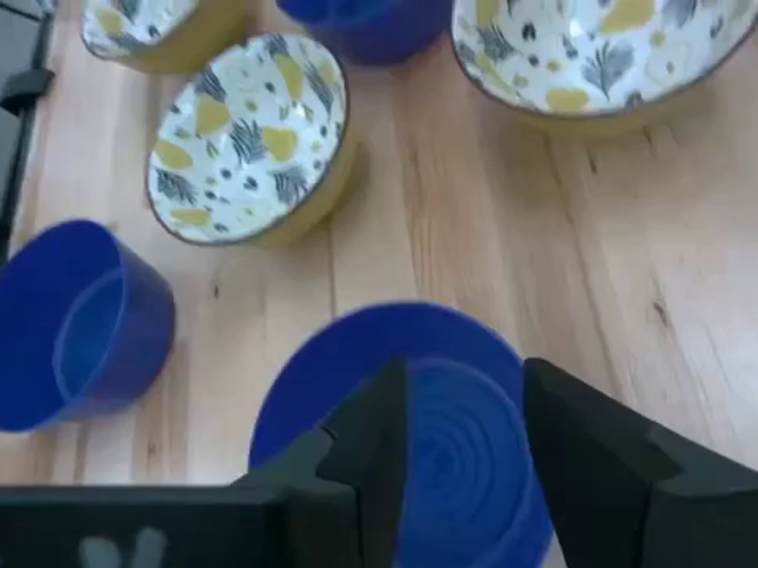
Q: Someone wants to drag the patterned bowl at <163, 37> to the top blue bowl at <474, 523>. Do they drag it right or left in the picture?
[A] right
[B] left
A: [A] right
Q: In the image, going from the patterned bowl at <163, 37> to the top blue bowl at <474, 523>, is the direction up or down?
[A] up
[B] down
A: [B] down
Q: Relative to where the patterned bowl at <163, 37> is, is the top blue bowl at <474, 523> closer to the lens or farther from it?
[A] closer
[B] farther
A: [A] closer
